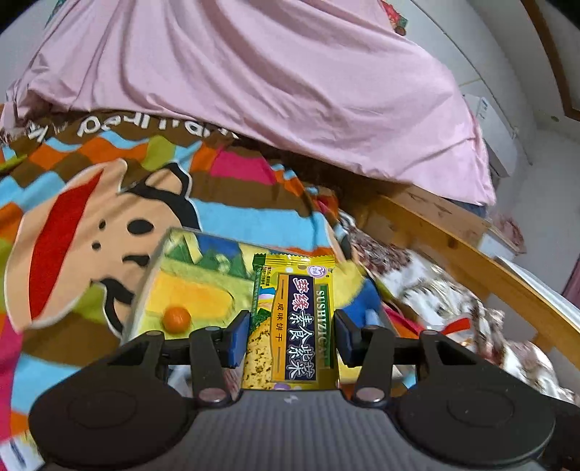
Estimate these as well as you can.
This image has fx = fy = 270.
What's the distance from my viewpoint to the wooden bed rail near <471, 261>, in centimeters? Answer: 48.0 centimeters, roughly.
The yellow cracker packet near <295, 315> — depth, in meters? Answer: The depth is 0.138 meters.
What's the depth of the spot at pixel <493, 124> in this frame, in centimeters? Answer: That's 115.5 centimeters.
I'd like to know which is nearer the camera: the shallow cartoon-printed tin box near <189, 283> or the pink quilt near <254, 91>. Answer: The shallow cartoon-printed tin box is nearer.
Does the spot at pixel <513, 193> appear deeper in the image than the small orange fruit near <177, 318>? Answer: Yes.
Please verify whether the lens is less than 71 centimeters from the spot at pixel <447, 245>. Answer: Yes.
